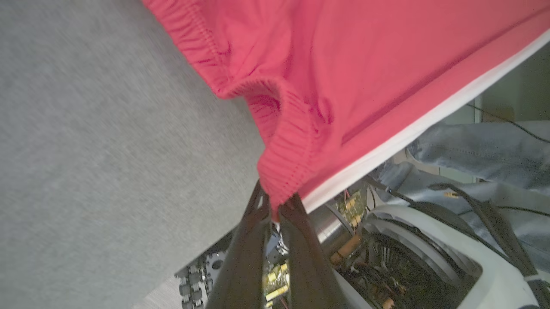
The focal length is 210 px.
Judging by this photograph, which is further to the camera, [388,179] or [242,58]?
[388,179]

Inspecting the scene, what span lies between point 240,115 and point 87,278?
183mm

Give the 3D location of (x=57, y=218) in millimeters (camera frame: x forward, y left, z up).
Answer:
(137, 149, -38)

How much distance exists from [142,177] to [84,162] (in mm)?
35

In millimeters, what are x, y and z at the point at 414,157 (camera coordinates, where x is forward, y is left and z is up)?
(796, -537, 23)

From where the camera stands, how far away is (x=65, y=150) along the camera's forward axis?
0.414ft

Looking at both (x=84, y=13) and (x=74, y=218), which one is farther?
(x=74, y=218)

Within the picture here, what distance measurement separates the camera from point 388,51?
16.6cm

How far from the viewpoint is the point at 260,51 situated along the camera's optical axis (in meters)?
0.143

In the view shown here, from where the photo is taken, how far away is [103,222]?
15.3 cm

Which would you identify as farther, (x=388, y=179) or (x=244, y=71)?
(x=388, y=179)

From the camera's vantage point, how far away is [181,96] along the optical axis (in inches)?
5.75

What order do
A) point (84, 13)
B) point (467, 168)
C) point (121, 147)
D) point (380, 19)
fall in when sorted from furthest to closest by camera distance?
point (467, 168)
point (380, 19)
point (121, 147)
point (84, 13)

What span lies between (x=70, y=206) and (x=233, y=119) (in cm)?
12.9

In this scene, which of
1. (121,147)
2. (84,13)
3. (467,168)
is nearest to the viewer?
(84,13)

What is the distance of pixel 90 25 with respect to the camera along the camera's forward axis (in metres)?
0.111

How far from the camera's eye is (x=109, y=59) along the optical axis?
12.1 cm

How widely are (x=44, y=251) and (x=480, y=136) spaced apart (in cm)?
92.3

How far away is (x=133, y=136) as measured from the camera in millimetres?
141

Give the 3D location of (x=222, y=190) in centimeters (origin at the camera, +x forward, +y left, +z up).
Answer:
(19.4, 4.8, -2.5)

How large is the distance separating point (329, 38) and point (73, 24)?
158 millimetres

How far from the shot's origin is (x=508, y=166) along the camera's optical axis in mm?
541

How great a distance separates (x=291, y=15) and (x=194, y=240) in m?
0.209
